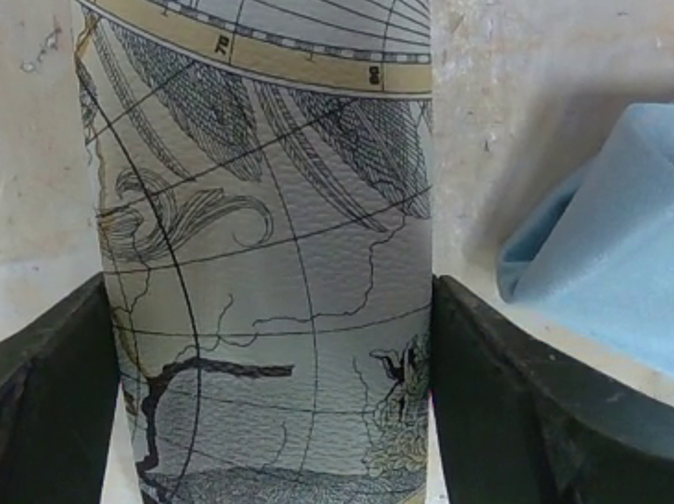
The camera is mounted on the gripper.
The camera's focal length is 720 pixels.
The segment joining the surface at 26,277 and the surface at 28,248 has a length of 0.7 cm.
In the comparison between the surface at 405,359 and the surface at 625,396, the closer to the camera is the surface at 625,396.
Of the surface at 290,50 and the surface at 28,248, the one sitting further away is the surface at 28,248.
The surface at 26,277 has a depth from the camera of 15.4 cm.
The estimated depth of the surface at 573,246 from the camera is 15.1 cm.
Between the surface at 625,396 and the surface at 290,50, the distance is 6.6 cm.
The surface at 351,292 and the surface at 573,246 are 5.4 cm apart.
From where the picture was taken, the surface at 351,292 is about 12.4 cm away.
